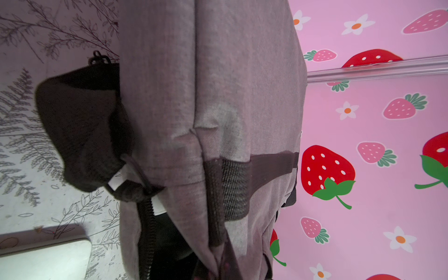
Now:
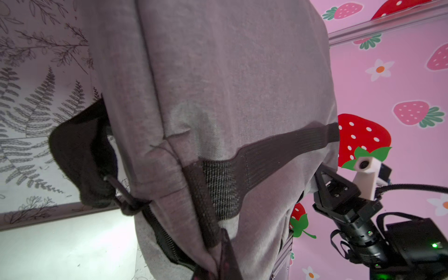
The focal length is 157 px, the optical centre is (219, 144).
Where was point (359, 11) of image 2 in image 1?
[333, 58]
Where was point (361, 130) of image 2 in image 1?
[331, 162]
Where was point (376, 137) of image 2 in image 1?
[343, 170]
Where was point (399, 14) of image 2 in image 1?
[363, 67]
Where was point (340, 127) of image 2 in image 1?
[313, 157]
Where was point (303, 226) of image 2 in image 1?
[275, 252]
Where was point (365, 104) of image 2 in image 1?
[334, 139]
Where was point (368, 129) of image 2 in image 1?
[336, 162]
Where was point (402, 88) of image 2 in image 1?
[364, 129]
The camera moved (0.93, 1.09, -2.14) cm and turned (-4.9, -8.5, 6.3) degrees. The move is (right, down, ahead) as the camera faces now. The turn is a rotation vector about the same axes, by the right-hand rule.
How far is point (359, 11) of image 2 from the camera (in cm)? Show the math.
Match in image 1: (333, 58)
Lens distortion: small, but non-square pixels can throw off triangulation
Depth by eye ≈ 45.3 cm
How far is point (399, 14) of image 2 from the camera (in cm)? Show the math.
Match in image 1: (363, 67)
Lens distortion: small, but non-square pixels can throw off triangulation
Depth by eye ≈ 43.9 cm
